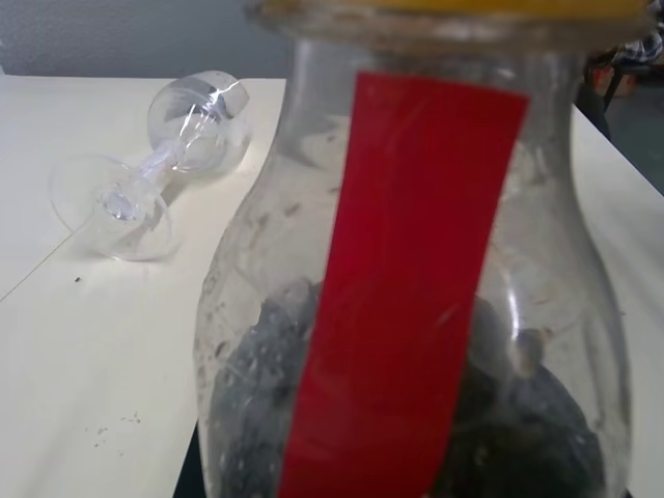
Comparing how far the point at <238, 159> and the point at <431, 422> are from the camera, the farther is the point at <238, 159>.
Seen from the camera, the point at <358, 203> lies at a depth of 114 mm.
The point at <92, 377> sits 194 mm from the camera.
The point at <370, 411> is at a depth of 86 mm.
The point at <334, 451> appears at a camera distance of 82 mm.
